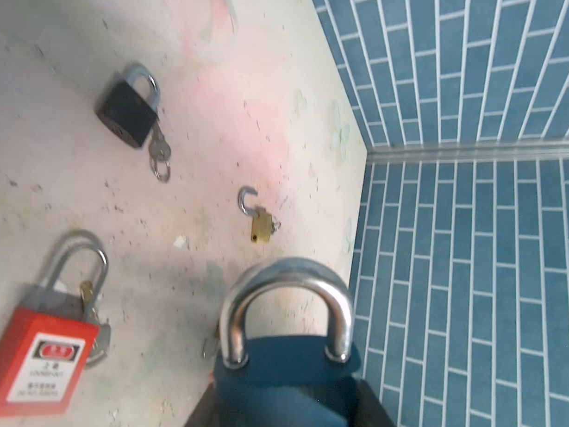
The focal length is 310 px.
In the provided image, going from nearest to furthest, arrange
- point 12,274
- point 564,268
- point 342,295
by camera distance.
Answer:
point 342,295 < point 12,274 < point 564,268

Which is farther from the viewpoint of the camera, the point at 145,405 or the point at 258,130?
the point at 258,130

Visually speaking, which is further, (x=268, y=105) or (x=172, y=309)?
(x=268, y=105)

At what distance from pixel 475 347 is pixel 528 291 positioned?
0.15 meters

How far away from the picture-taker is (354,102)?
0.72 metres

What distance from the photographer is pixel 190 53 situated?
27.0 cm

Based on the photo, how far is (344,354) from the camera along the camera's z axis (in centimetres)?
7.8

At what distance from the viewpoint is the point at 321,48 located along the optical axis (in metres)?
0.52

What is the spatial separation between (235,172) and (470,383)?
630 mm

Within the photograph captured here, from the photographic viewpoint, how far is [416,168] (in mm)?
823

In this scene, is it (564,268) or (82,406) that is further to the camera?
(564,268)

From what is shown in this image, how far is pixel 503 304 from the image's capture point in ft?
2.12

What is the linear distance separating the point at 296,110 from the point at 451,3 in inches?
11.35

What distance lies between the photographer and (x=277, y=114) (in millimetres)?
403

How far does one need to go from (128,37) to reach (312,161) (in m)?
0.33

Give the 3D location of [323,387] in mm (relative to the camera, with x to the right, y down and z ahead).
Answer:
(9, 39, 75)

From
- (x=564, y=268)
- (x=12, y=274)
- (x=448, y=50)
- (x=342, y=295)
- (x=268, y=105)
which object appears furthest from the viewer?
(x=564, y=268)

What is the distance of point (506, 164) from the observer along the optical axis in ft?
2.41

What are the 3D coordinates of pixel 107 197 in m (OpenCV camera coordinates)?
(-0.120, -0.010, 0.210)

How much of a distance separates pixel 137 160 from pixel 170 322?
0.13 metres

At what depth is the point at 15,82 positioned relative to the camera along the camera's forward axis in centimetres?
16.4

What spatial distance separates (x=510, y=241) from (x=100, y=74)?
790mm

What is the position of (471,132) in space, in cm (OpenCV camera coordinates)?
(43.6, -17.6, 72.7)
